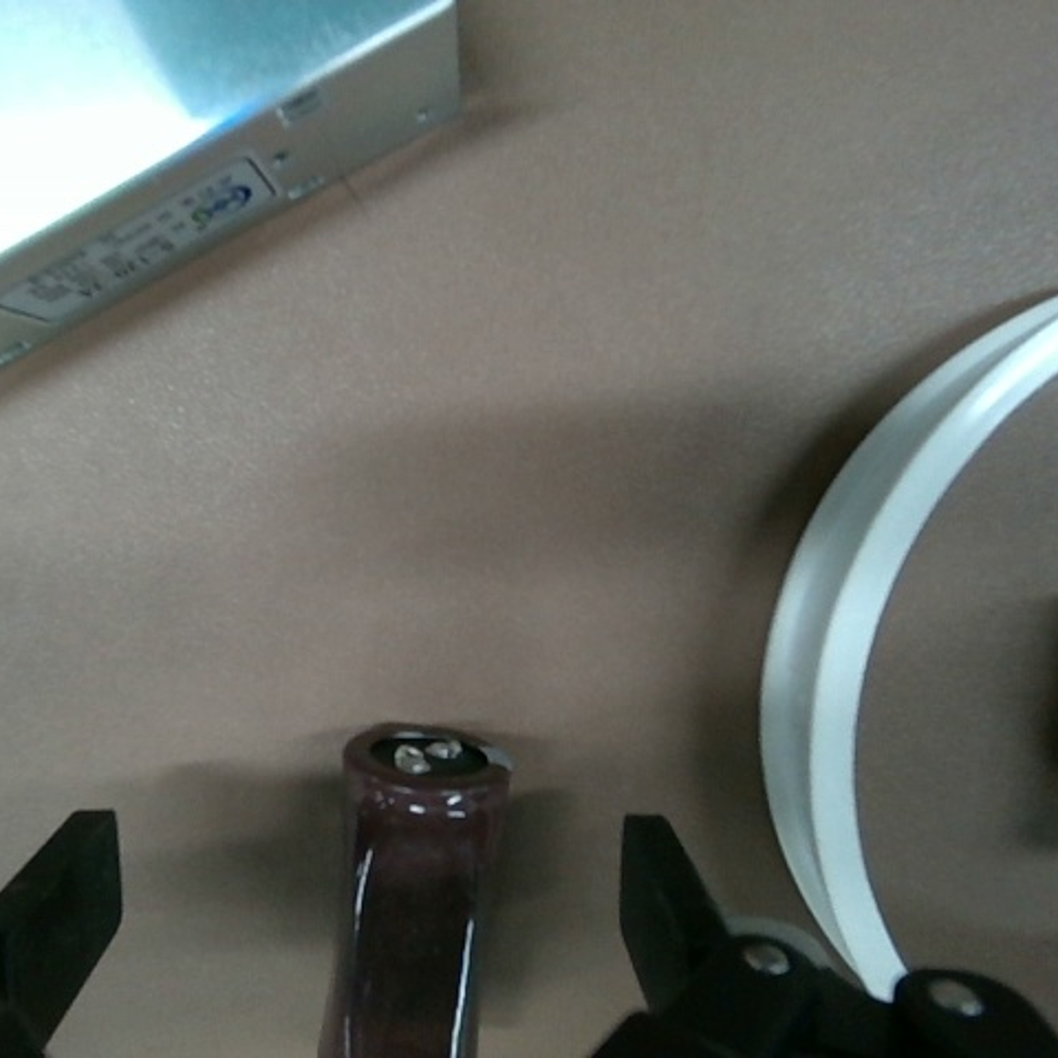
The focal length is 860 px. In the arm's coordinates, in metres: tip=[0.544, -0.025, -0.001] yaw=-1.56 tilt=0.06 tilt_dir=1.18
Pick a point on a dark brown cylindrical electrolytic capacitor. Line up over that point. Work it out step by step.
Dark brown cylindrical electrolytic capacitor: at (428, 787)
Going straight down, the gripper lands at: (370, 861)
Gap right in the picture ≈ 0.013 m
Gap up in the picture ≈ 0.023 m
Picture right, in the arm's axes = (cos(yaw), sin(yaw)) = (cos(-1.56), sin(-1.56)) = (0.011, -1.000)
Picture up, in the arm's axes = (-sin(yaw), cos(yaw)) = (1.000, 0.011)
Move = gap right × picture right + gap up × picture up = 0.013 × (0.011, -1.000) + 0.023 × (1.000, 0.011) = (0.023, -0.013) m
Goal = tip + move = (0.544, -0.025) + (0.023, -0.013) = (0.567, -0.038) m
Length of the move = √(0.023² + (-0.013)²) = 0.026 m
Lined up already (within 0.02 m)? 0.026 ≥ 0.02, so no
